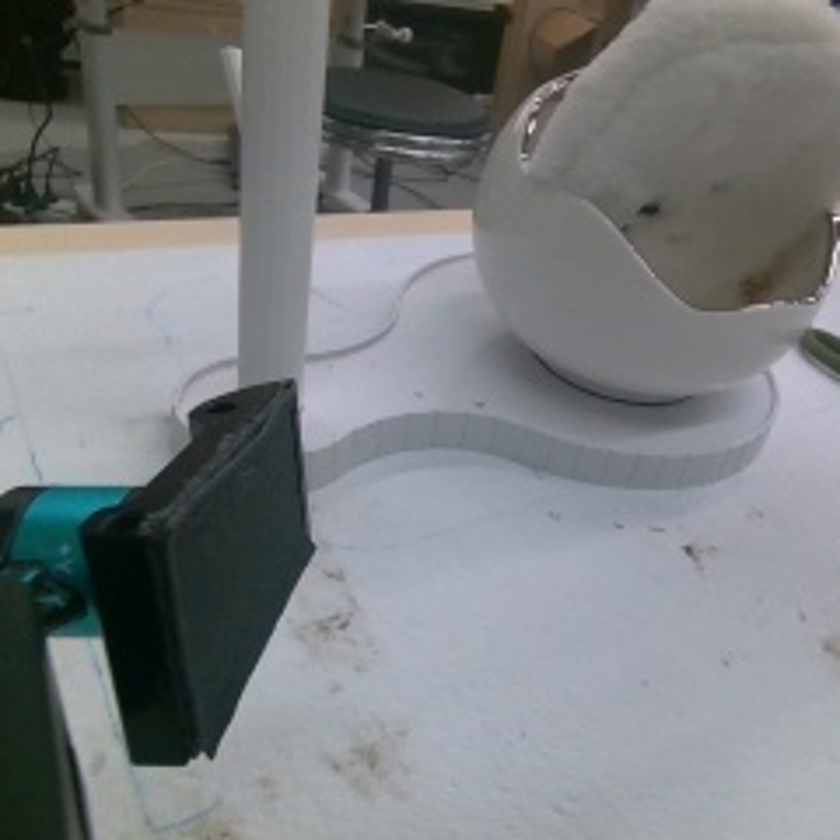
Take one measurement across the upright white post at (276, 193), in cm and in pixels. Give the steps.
True span ≈ 2.0 cm
Endpoints: (241, 193), (318, 195)
Span in the image = √((318 - 241)² + (195 - 193)²) = 77 px
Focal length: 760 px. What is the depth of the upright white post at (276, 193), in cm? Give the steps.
Distance from the camera = focal length · true span / span in the image = 760 · 2.0 / 77 = 19.7 cm
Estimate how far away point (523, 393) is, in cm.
28.5
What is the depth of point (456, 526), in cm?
24.0
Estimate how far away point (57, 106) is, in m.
2.176
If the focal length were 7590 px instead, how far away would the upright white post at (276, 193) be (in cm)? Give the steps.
Distance from the camera = focal length · true span / span in the image = 7590 · 2.0 / 77 = 197.1 cm
